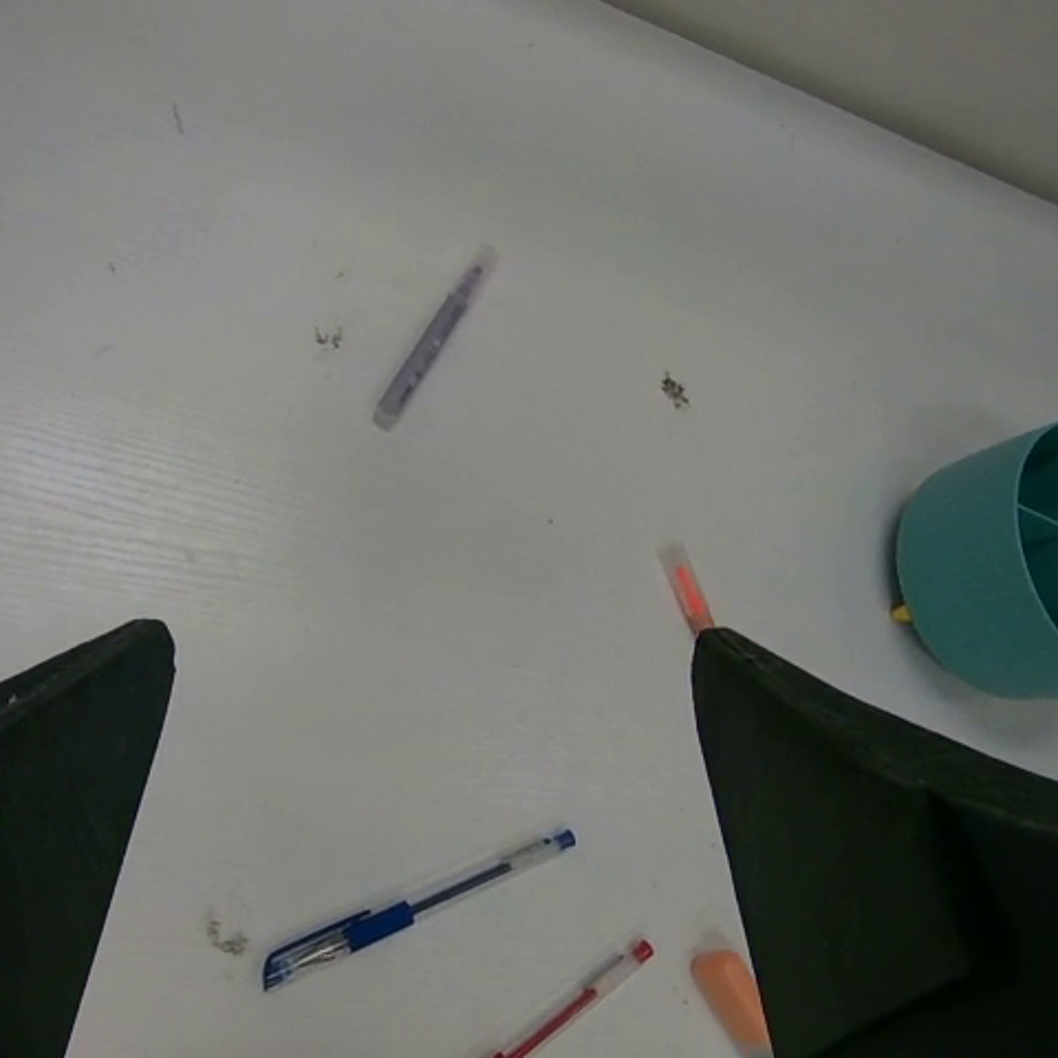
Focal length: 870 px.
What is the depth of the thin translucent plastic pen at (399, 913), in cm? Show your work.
Actual size ≈ 14.8 cm
Edge pixels: (263, 973), (574, 838)
Size in the image = √((574 - 263)² + (973 - 838)²) = 339 px
Depth = focal length · actual size / size in the image = 870 · 14.8 / 339 = 38.0 cm
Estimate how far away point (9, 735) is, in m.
0.097
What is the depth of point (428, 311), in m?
0.444
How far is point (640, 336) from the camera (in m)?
0.489
